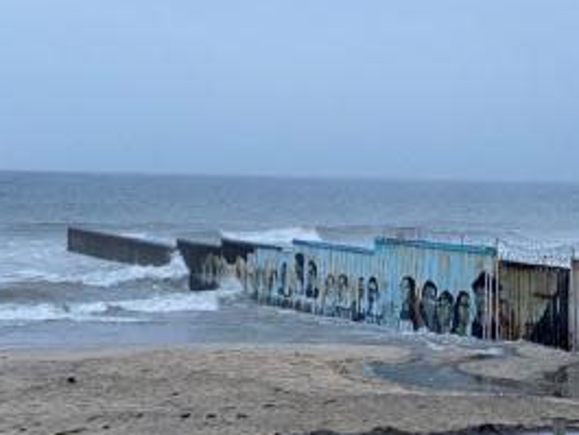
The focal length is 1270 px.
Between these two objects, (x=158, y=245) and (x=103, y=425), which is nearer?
(x=103, y=425)

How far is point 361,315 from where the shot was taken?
98.5 feet

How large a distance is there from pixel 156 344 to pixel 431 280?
243 inches

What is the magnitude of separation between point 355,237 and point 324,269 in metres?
46.2

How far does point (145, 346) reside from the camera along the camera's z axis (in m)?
27.4

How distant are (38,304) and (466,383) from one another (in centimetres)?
1868

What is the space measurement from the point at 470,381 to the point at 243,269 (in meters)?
16.2

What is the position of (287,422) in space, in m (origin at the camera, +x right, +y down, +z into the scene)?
(-0.03, 2.77, 17.24)

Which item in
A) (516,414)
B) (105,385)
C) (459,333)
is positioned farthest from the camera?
(459,333)

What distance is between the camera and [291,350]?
81.3ft

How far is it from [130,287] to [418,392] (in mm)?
23386

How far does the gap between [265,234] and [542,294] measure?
52986 millimetres

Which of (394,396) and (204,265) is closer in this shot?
(394,396)

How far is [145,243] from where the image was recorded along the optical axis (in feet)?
157

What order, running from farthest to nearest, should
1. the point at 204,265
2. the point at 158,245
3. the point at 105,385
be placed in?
the point at 158,245 > the point at 204,265 > the point at 105,385

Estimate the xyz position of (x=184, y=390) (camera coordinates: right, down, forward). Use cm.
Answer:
(-165, 273, 2036)

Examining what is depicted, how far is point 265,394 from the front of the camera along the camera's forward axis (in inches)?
779

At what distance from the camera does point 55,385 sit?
20.9m

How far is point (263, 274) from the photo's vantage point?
1392 inches

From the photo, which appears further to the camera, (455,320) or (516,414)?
(455,320)

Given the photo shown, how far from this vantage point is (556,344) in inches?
947

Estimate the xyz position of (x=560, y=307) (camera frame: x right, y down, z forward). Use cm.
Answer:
(517, 172, 2399)

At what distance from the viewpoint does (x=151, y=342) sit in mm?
28778
